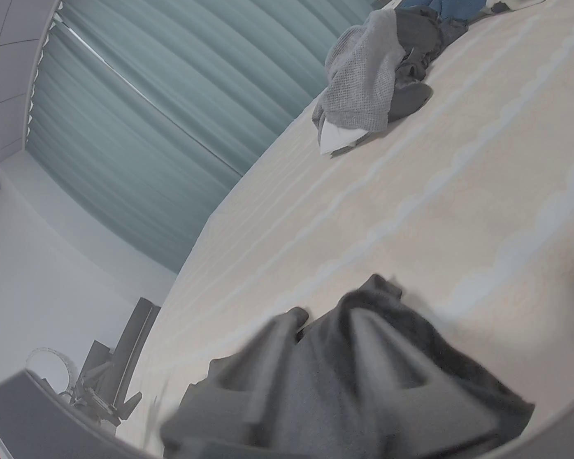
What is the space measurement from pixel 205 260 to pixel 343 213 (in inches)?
22.40

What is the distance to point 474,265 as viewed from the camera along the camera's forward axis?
8.4cm

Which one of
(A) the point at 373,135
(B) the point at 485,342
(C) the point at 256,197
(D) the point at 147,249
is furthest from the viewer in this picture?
(D) the point at 147,249

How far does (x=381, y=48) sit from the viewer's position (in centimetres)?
18.7

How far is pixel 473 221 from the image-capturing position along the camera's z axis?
0.094 m

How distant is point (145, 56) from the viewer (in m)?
1.100

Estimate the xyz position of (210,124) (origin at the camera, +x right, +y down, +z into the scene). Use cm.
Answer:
(-58.3, -75.2, 142.8)

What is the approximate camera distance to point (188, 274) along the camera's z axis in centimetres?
79.9

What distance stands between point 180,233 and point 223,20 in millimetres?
1875

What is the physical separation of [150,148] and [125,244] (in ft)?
4.305

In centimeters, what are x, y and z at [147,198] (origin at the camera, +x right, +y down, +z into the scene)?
(-131.3, -26.1, 183.1)

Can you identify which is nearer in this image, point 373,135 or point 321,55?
point 373,135

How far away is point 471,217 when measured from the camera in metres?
0.095

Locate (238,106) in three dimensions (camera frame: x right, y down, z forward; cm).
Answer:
(-36.2, -84.7, 134.1)

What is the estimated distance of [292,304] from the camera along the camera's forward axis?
19.3 centimetres

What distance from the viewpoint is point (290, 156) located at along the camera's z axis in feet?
1.841

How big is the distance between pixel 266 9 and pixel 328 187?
1.480 m

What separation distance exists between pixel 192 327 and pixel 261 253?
235mm

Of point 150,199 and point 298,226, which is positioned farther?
point 150,199

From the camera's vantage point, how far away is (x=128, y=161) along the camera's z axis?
1.601m

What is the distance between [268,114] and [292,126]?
1.687 ft

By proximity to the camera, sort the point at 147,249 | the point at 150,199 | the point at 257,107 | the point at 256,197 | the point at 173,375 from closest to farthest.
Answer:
the point at 173,375, the point at 256,197, the point at 257,107, the point at 150,199, the point at 147,249

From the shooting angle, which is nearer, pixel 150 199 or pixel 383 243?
pixel 383 243
